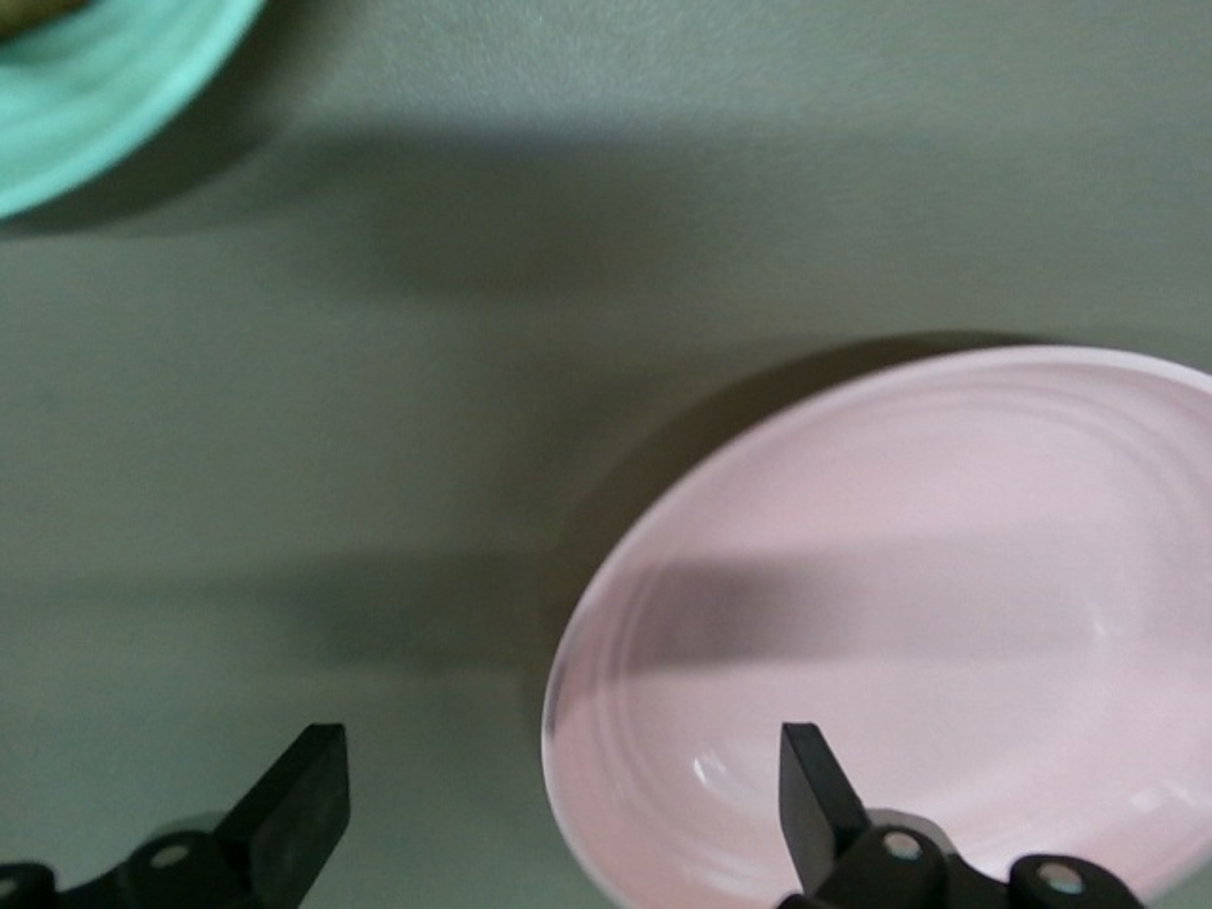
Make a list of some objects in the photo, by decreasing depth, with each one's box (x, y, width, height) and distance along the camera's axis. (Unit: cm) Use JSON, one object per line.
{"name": "pink bowl", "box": [544, 347, 668, 562], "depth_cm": 18.9}
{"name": "turquoise bowl", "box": [0, 0, 263, 218], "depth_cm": 13.1}

